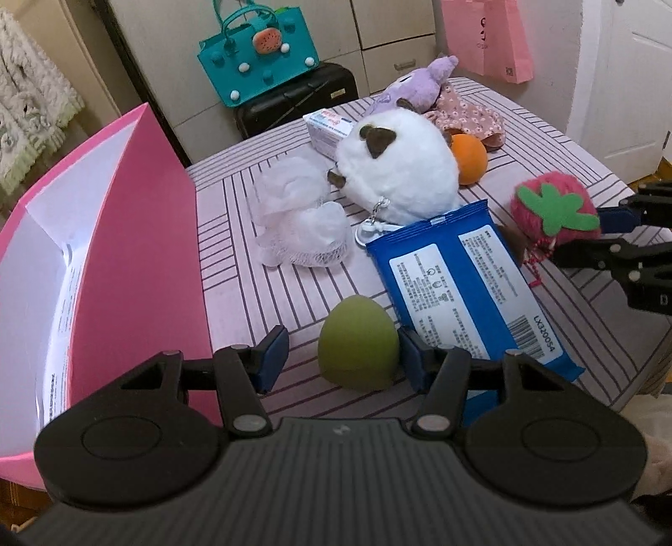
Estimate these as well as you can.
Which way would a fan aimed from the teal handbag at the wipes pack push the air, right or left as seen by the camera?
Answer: Right
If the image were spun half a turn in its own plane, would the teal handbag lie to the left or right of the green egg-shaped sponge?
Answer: Right
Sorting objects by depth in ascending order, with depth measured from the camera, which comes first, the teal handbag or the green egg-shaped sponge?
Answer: The green egg-shaped sponge
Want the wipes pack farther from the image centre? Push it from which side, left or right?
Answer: Left
